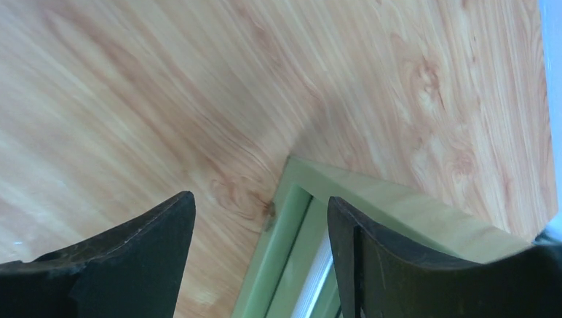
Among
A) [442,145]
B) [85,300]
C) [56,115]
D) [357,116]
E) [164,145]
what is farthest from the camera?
[442,145]

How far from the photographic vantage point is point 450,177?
0.33 meters

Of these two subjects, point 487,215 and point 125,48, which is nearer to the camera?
point 125,48

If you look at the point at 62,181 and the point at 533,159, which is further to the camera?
the point at 533,159

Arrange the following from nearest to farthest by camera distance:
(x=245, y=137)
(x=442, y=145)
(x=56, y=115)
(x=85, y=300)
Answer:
(x=85, y=300), (x=56, y=115), (x=245, y=137), (x=442, y=145)

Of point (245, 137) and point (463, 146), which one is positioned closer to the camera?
point (245, 137)

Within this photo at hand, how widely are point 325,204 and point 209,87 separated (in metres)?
0.10

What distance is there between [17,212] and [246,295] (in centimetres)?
15.9

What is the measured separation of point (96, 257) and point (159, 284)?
0.04 meters

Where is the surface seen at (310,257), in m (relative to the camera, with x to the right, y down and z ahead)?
(0.019, 0.064, 0.202)

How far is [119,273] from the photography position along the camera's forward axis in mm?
76

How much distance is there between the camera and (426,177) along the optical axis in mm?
313

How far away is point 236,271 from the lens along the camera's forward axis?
242 millimetres

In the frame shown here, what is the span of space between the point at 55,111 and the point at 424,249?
17.9 cm

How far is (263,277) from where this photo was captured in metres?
0.23

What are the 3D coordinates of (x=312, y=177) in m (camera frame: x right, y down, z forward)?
(0.021, 0.013, 0.211)

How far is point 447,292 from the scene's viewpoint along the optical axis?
49 millimetres

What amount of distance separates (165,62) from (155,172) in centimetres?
6.6

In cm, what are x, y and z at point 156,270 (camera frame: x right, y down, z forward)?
(-4.1, 3.6, 10.0)

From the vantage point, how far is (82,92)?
16.1 cm

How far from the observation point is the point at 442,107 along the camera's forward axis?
29.3cm

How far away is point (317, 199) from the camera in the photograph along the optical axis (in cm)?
21.5

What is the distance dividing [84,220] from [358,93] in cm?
20.6
